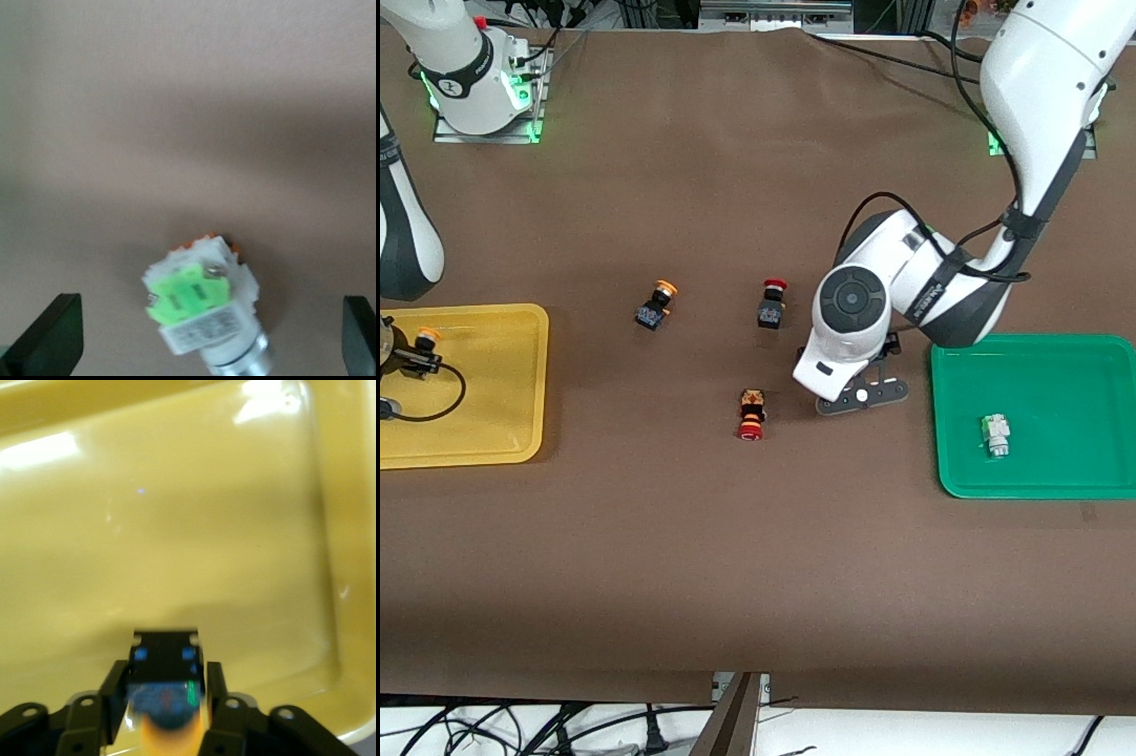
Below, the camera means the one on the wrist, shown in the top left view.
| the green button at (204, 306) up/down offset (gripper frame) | Down 0.4 in |
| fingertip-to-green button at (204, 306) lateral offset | Left 0.2 in |
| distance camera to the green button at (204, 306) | 7.4 in |
